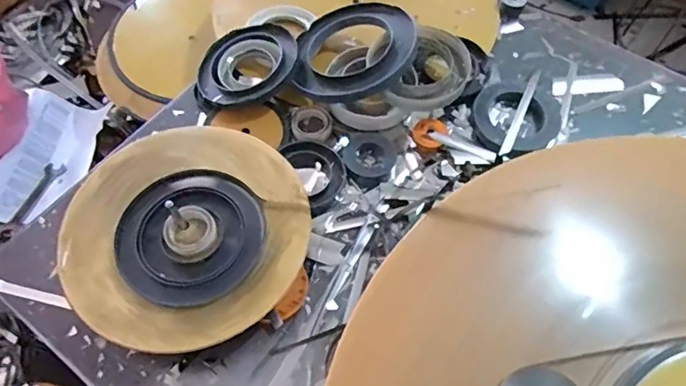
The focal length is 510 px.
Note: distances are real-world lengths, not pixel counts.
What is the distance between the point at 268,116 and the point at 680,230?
550 mm

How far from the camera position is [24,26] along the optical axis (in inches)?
41.06

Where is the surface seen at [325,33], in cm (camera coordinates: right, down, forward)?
(-2.7, -23.6, 77.0)

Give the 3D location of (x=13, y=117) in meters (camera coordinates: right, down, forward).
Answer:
(-0.568, -0.129, 0.882)

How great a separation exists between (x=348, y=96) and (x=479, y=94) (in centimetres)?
20.0

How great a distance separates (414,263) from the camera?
557 millimetres

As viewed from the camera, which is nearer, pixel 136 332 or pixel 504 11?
pixel 136 332

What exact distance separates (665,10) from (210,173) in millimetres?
2012

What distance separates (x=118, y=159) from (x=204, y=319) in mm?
237

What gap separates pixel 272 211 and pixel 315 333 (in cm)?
15.3

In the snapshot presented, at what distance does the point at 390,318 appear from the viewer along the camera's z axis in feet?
1.733

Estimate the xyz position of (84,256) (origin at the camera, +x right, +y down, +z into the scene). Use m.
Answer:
(-0.297, 0.073, 0.581)

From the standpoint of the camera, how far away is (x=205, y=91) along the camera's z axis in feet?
2.512

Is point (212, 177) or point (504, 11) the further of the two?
point (504, 11)

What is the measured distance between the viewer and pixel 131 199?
0.612 meters

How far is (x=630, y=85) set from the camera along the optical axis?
783 millimetres

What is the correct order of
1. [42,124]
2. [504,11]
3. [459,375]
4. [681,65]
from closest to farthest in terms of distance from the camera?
[459,375] → [504,11] → [42,124] → [681,65]

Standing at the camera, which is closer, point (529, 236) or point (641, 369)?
point (641, 369)

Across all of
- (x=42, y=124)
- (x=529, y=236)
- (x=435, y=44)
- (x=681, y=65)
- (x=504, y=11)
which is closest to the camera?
(x=529, y=236)

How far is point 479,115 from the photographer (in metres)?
0.737

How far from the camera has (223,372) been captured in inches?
22.41

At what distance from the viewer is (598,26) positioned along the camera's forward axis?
191.3cm

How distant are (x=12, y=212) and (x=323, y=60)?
1.912 ft
